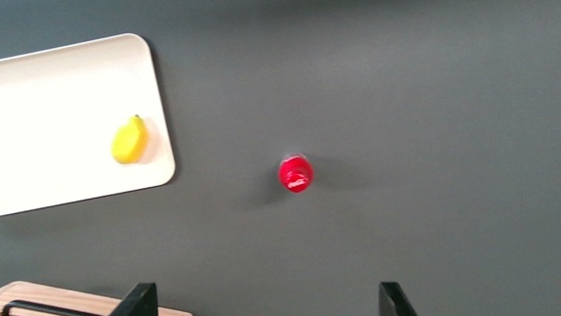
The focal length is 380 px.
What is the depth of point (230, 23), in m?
0.644
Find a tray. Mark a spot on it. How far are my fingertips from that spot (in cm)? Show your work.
Where the fingertips would meet: at (264, 289), depth ~ 15.5 cm
Tray: at (49, 130), depth ~ 65.9 cm
Ahead = object depth - fingertip depth = 65.9 - 15.5 = 50.4 cm
Right of the fingertips ~ -41.1 cm
Down from the fingertips ~ -10.5 cm
Straight-line distance = sqrt(ahead**2 + right**2 + down**2) = sqrt(50.4**2 + (-41.1)**2 + (-10.5)**2) = 65.9 cm
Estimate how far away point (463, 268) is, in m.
0.685
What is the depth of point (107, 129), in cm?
65.9
